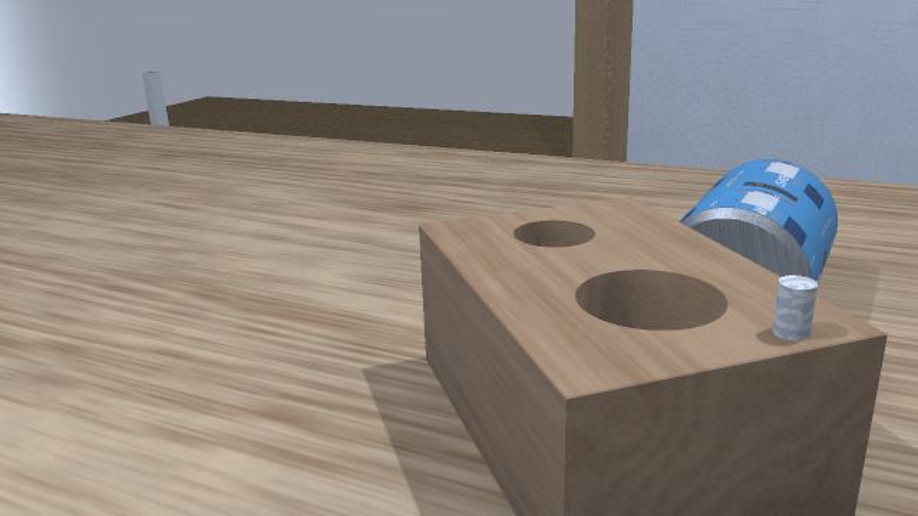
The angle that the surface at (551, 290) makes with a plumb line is 90°.
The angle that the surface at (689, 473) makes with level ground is 90°.
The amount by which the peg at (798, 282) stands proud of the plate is 1.8 cm.
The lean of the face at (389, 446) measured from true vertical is 90°.
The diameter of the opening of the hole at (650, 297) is 5.3 cm.
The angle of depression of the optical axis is 21°.
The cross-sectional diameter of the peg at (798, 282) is 1.1 cm.
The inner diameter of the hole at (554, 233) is 3.6 cm.
